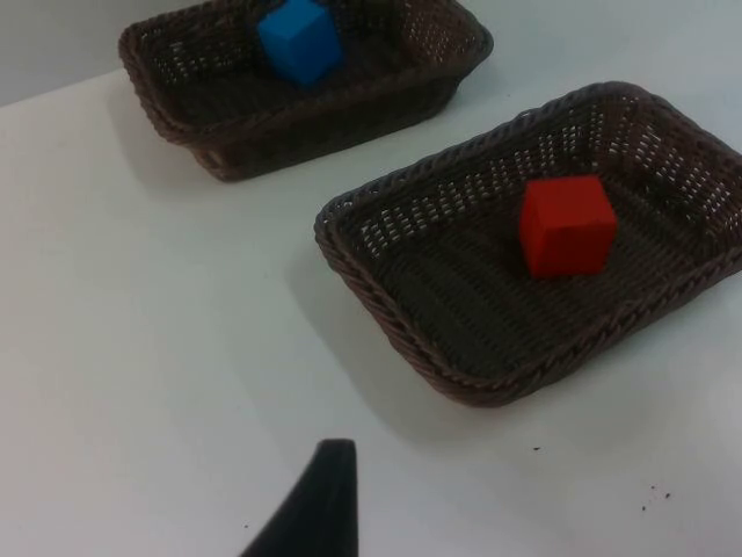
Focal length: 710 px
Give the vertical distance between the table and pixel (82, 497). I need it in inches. 0.0
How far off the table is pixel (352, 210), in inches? 2.3
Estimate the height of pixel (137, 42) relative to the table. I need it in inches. 2.7
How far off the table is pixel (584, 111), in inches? 2.2
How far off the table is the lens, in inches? 15.5
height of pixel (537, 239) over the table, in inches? 1.9
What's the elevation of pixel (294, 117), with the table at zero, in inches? 2.6
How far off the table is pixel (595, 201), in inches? 2.5
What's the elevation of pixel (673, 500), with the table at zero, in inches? 0.0
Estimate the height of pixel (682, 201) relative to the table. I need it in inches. 1.0
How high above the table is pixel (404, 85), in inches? 2.5
